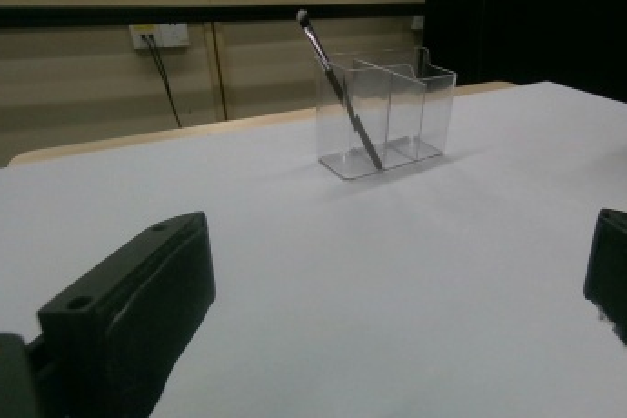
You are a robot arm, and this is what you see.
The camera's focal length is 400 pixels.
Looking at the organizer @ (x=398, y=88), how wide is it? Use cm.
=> Approx. 13.3 cm
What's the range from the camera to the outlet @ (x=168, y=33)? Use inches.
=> Approx. 49.8 in
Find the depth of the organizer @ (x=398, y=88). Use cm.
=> Approx. 34.4 cm
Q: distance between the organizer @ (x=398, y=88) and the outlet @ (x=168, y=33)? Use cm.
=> Approx. 121.2 cm
